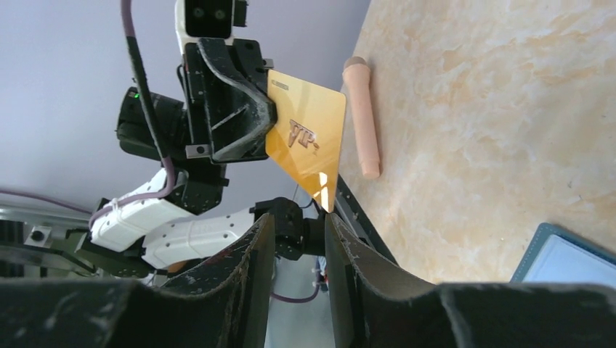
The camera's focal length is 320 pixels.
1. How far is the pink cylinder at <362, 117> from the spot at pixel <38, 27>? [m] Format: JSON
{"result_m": 0.625}
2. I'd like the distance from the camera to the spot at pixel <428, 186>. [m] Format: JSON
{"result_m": 0.364}
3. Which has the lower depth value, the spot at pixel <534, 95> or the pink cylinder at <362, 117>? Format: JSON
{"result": "spot at pixel <534, 95>"}
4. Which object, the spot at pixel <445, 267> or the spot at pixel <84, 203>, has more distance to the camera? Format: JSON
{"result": "spot at pixel <84, 203>"}
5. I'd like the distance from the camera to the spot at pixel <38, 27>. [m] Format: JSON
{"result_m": 0.580}
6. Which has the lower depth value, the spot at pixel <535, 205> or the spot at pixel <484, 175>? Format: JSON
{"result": "spot at pixel <535, 205>"}
